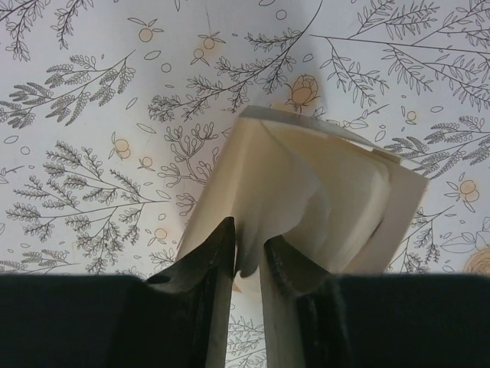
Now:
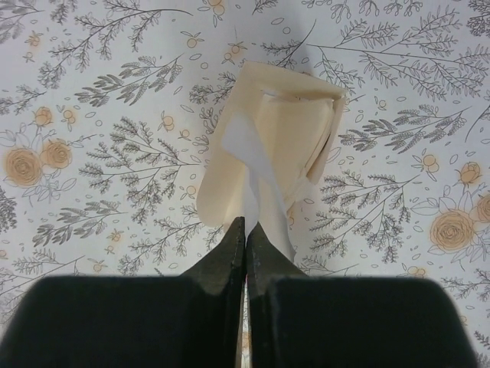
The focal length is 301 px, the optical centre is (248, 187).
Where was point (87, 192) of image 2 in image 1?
[22, 240]
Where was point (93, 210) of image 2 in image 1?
[33, 262]
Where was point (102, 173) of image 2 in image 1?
[40, 216]
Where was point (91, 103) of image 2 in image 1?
[10, 124]
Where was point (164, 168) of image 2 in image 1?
[122, 207]
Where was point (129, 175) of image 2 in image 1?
[77, 217]
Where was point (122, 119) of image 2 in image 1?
[57, 144]
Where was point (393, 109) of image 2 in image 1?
[426, 122]
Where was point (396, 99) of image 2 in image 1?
[429, 109]
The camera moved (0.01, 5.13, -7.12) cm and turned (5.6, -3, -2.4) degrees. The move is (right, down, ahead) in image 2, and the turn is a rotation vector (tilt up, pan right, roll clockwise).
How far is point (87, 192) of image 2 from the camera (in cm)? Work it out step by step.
Same point in image 1: (22, 240)
Lens distortion: small
Corrected for the turn = (22, 240) rotated by (-5.6, 3, 2.4) degrees = (39, 259)
Parallax in y = 259 - 192 = 67 px
Pixels from centre = 259 - 187 = 72 px
Depth = (focal length * move down - pixels from centre * move ahead) / parallax = (301 * 5.13 - 72 * (-7.12)) / 67 = (1544.13 - (-512.64)) / 67 = 2056.77 / 67 = 30.7 cm
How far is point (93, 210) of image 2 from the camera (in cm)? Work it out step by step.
Same point in image 1: (33, 262)
Lens distortion: small
Corrected for the turn = (33, 262) rotated by (-5.6, 3, 2.4) degrees = (47, 282)
Parallax in y = 282 - 210 = 72 px
Pixels from centre = 282 - 187 = 95 px
Depth = (focal length * move down - pixels from centre * move ahead) / parallax = (301 * 5.13 - 95 * (-7.12)) / 72 = (1544.13 - (-676.4)) / 72 = 2220.53 / 72 = 30.8 cm
